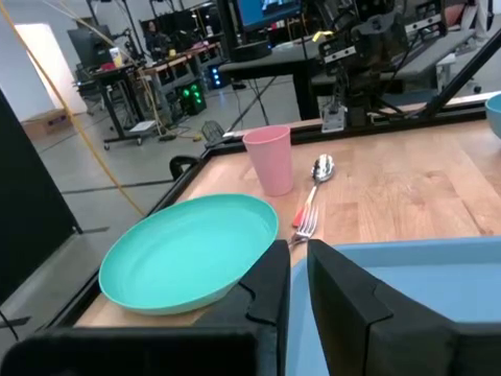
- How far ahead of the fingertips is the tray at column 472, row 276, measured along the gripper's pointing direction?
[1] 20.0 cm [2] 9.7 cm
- 1
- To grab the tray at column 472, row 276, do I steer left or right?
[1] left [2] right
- 2
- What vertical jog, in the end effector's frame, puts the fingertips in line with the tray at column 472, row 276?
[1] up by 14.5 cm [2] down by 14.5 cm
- 2
